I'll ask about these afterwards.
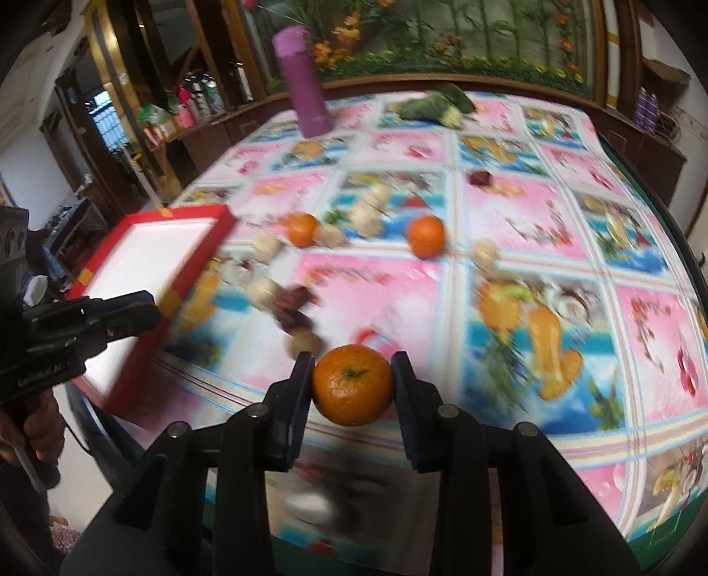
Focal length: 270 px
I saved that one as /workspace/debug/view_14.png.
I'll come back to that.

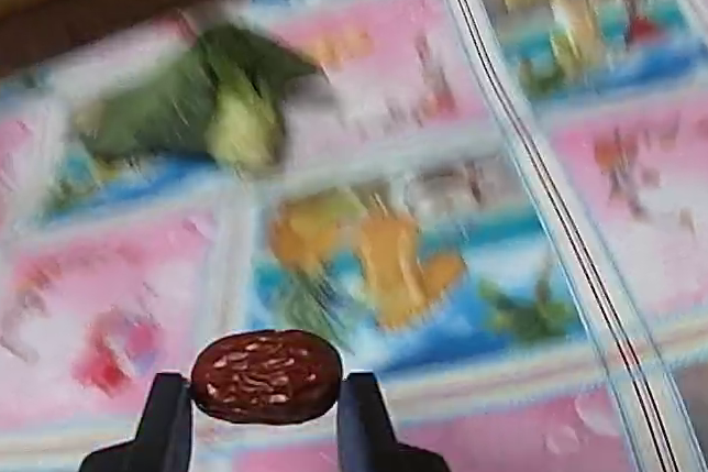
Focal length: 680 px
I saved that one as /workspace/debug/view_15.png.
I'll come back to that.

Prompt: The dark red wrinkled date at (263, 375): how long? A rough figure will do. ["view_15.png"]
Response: 3 cm

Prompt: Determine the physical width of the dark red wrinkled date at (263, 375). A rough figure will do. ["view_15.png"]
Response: 2 cm

